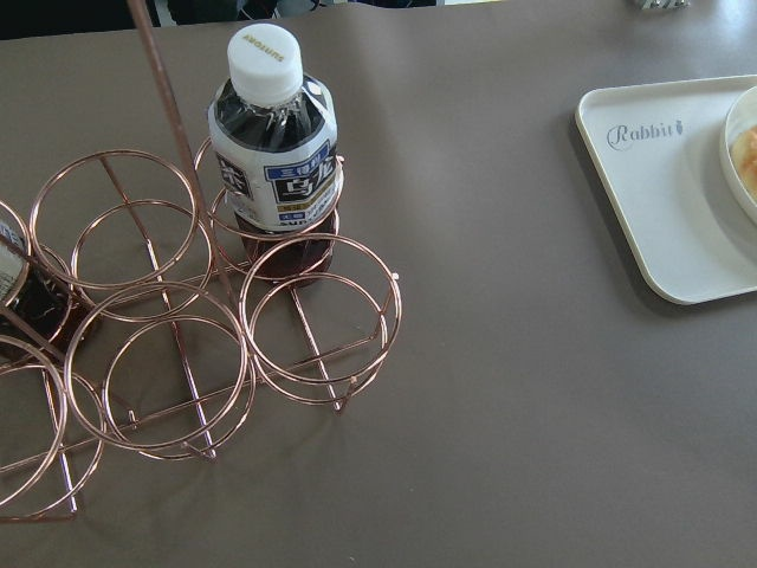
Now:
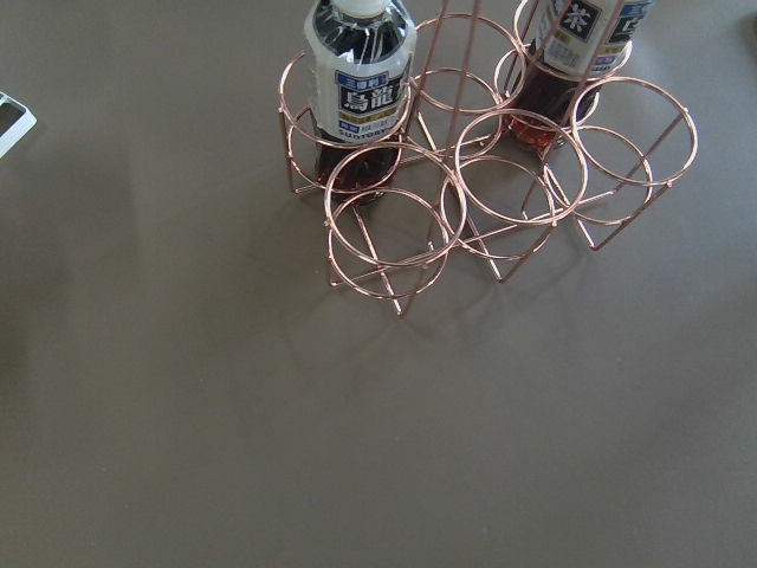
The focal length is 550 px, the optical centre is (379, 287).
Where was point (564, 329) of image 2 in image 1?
[290, 520]
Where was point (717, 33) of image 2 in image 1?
[522, 136]
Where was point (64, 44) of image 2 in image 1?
out of view
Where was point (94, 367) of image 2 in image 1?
out of view
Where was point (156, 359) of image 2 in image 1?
out of view
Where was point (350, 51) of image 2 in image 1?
out of view
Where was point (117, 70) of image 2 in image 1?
out of view
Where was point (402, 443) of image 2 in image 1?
out of view
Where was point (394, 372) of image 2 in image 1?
out of view
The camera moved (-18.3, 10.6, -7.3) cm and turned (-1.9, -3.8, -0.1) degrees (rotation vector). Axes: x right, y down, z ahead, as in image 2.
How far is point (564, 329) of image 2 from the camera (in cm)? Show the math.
In image 1: (290, 520)
Lens distortion: small
Without the rotation = (290, 520) rotated by (1.9, 3.8, 0.1) degrees = (328, 497)
Parallax in x = 328 - 564 = -236 px
Pixels from centre = 328 - 379 = -51 px
Depth = (focal length * move right - pixels from centre * move ahead) / parallax = (550 * (-18.3) - (-51) * (-7.3)) / (-236) = (-10065 - 372.3) / (-236) = -10437.3 / (-236) = 44.2 cm
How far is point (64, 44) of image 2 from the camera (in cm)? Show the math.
In image 1: out of view, so can't triangulate
Depth by eye ~ 49.2 cm
